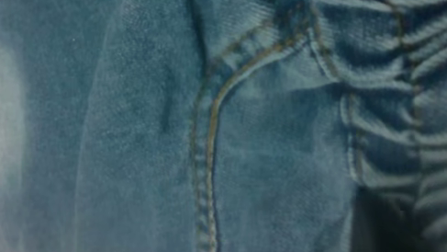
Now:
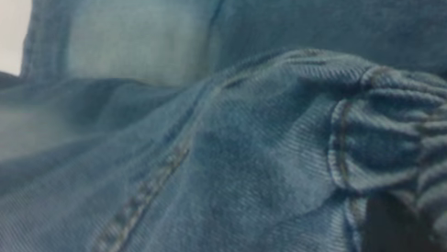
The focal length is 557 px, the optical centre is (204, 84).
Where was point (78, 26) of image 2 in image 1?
out of view
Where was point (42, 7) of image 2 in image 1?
out of view
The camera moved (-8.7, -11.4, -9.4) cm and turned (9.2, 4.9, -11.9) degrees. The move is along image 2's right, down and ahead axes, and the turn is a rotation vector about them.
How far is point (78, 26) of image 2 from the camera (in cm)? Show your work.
In image 1: out of view, so can't triangulate
Estimated depth ≈ 48.4 cm
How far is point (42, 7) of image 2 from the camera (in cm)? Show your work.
In image 1: out of view, so can't triangulate
Estimated depth ≈ 53.0 cm
